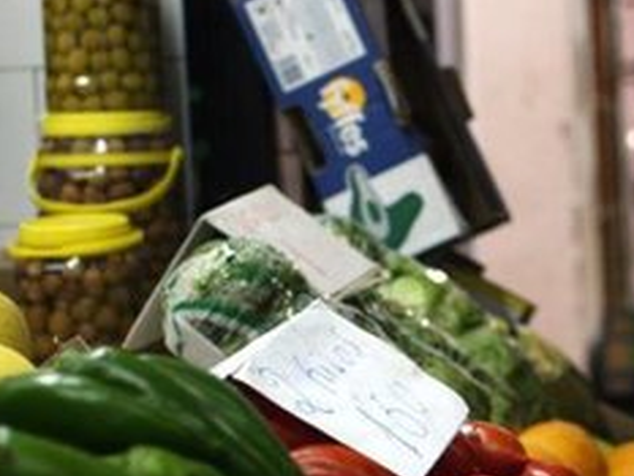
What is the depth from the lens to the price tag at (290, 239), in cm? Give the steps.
Edge pixels: (231, 200), (367, 285)
True span parallel to the image plane ≈ 20.9 cm
Span in the image = √((367 - 231)² + (285 - 200)²) = 160 px
Focal length ≈ 2680 px
Depth = focal length · true span / span in the image = 2680 · 20.9 / 160 = 350.1 cm
